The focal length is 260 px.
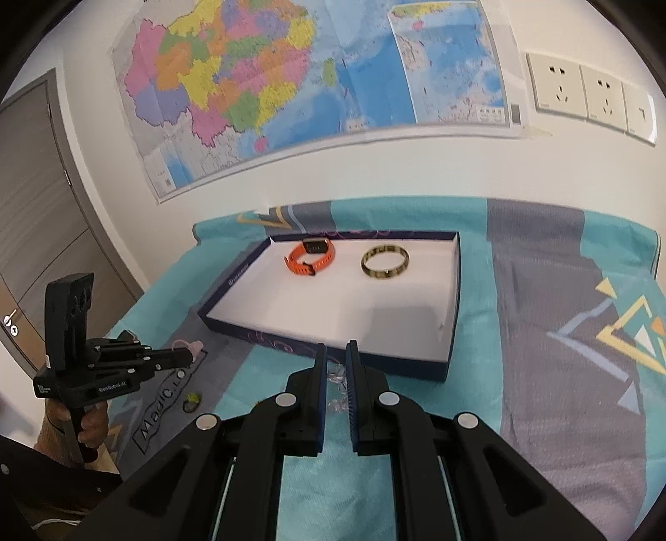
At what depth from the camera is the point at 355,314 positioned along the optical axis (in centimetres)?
27.0

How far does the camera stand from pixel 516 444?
121 mm

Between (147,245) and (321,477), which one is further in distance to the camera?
(147,245)

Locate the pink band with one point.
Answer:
[188, 346]

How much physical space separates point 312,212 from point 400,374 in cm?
33.3

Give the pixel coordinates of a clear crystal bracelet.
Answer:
[336, 375]

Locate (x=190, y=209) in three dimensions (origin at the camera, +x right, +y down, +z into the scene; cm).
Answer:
(-40.6, -22.1, 61.5)

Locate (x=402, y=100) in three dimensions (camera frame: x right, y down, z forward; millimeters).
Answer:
(94, -258, 273)

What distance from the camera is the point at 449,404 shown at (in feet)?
0.551

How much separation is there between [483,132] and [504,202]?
10.6 cm

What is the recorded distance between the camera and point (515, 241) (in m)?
0.302

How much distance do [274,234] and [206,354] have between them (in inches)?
12.07

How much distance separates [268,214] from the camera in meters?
0.487

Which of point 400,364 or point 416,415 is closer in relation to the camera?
point 416,415

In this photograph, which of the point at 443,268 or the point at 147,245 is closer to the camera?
the point at 443,268

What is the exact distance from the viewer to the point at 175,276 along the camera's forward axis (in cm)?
48.6

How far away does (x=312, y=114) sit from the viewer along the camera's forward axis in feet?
1.096

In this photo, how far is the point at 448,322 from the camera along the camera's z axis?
0.226 m

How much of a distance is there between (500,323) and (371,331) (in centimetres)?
12.9
